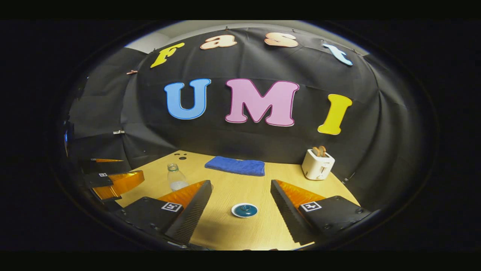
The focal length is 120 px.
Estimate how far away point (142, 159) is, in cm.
70.1
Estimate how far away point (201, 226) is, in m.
0.27
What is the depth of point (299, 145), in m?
0.68
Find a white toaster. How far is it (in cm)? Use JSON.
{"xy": [318, 164], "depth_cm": 52.1}
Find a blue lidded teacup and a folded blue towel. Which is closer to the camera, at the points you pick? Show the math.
Blue lidded teacup: pixel (244, 210), depth ≈ 35.0 cm
Folded blue towel: pixel (235, 166), depth ≈ 72.7 cm
Compare the depths: 35.0 < 72.7
Closer: blue lidded teacup
